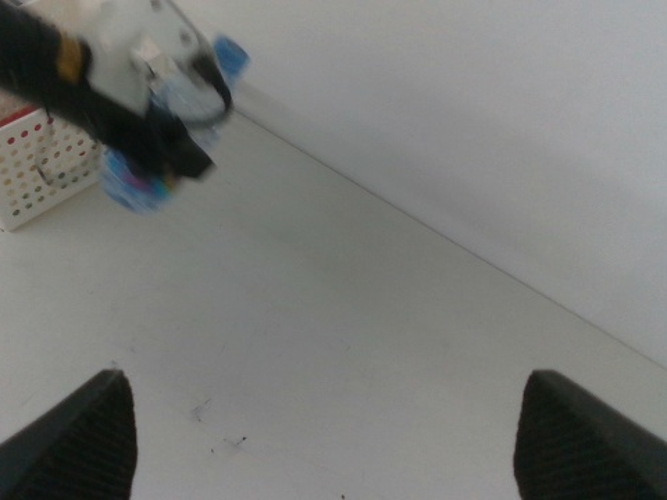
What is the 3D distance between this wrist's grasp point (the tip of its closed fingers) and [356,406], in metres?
0.53

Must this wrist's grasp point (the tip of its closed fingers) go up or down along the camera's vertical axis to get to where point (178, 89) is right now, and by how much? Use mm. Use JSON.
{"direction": "up", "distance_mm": 151}

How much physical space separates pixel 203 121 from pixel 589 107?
34.8cm

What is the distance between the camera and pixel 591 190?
0.64 m

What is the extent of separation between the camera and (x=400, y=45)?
0.67 metres

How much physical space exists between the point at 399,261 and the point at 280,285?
0.502 ft

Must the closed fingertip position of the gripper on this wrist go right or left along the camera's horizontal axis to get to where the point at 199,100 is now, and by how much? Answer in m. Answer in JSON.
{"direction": "left", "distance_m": 0.100}

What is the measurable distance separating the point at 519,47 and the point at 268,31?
1.039 feet

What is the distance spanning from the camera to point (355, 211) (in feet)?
2.65

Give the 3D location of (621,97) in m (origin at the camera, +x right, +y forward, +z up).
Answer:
(0.249, 0.564, 0.132)

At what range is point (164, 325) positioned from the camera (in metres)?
0.65

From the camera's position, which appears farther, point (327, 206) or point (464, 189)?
point (327, 206)

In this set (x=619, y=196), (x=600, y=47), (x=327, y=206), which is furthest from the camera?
(x=327, y=206)

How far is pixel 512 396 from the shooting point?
0.67 metres

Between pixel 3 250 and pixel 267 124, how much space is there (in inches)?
15.12

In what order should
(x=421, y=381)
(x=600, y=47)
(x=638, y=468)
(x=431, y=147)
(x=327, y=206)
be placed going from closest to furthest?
(x=638, y=468) < (x=600, y=47) < (x=421, y=381) < (x=431, y=147) < (x=327, y=206)

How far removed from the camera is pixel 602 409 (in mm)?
99

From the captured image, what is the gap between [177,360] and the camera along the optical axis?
2.048ft

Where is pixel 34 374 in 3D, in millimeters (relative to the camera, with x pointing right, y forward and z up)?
(-286, 587, -119)

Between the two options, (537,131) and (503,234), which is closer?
(537,131)

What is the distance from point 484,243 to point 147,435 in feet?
1.43

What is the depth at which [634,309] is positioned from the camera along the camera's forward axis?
685 mm

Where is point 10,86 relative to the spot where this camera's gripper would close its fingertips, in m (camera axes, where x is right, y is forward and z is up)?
(-0.194, 0.252, 0.130)

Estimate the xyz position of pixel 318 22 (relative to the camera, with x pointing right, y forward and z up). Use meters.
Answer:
(-0.017, 0.715, 0.258)

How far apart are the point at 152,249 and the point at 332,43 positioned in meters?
0.31

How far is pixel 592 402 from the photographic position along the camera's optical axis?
10.2 cm

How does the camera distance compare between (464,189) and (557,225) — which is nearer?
(557,225)
